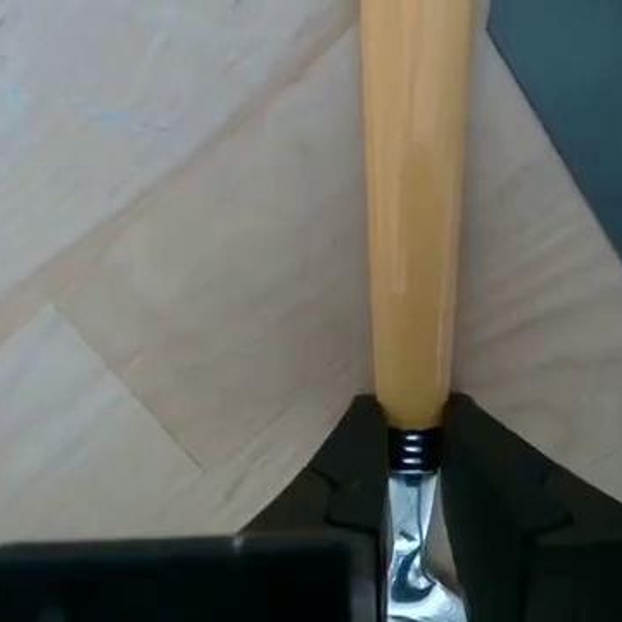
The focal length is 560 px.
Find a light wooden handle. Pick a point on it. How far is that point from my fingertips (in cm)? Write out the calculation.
Where the fingertips would meet: pixel (407, 414), depth ≈ 11.0 cm
Light wooden handle: pixel (417, 31), depth ≈ 8.9 cm
Forward = object depth - fingertip depth = 8.9 - 11.0 = -2.1 cm
Right of the fingertips ≈ 0.0 cm
Down from the fingertips ≈ -6.5 cm
Total distance = sqrt(forward^2 + right^2 + down^2) = sqrt((-2.1)^2 + 0.0^2 + (-6.5)^2) = 6.8 cm
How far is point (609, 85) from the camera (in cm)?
9.2
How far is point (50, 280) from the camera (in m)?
0.11
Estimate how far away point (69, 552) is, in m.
0.04
